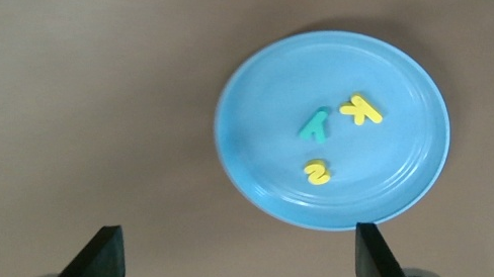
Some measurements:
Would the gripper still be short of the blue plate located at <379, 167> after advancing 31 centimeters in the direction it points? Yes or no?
No.
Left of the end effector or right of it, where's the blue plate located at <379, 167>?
Hmm, right.
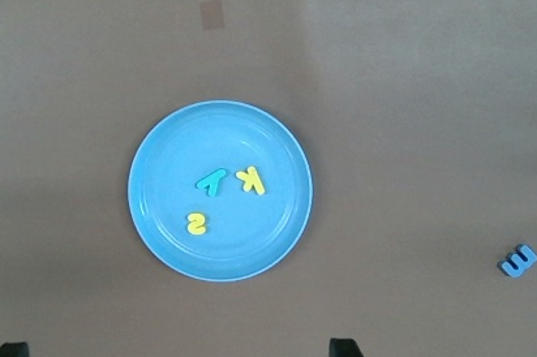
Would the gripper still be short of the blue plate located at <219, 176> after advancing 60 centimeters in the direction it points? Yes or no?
No.
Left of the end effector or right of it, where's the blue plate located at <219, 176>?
Hmm, right.
